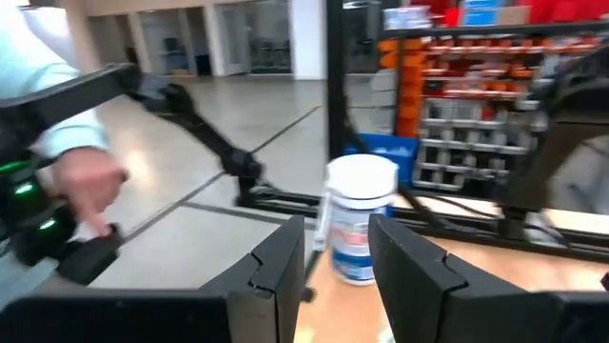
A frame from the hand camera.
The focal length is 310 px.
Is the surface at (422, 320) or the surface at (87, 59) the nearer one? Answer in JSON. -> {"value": "surface at (422, 320)"}
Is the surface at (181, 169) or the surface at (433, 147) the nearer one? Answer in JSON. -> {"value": "surface at (433, 147)"}
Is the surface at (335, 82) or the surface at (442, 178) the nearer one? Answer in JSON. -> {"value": "surface at (335, 82)"}
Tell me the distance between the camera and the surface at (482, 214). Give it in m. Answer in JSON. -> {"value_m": 0.69}
